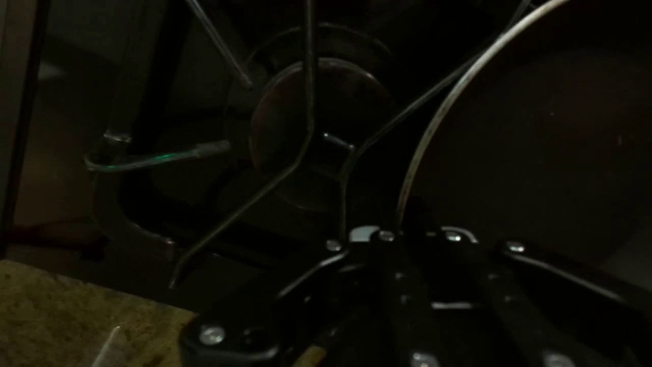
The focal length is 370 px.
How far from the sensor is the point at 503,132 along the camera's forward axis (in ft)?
0.570

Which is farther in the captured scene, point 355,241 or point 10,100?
point 10,100

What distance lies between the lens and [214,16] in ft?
0.677

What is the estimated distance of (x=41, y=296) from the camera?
27.9cm

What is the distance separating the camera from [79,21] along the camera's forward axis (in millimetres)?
200

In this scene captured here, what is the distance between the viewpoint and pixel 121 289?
0.905 ft

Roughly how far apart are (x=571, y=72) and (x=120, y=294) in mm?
319

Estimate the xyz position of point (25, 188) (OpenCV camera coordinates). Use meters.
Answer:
(-0.192, 0.002, 0.236)

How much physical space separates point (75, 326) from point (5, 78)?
0.625ft

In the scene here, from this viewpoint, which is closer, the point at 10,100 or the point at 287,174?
the point at 287,174

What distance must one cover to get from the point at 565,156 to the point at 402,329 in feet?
0.497

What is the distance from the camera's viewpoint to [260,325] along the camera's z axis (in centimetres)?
8.8

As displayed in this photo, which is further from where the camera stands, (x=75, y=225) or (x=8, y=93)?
(x=75, y=225)

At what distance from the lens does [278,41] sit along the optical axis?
213mm

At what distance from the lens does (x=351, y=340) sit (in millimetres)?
85

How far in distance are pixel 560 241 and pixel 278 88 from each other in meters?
0.172

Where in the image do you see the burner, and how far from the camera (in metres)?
(333, 102), 0.202 metres

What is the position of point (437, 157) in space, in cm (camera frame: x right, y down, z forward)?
(5.0, -1.3, 17.2)
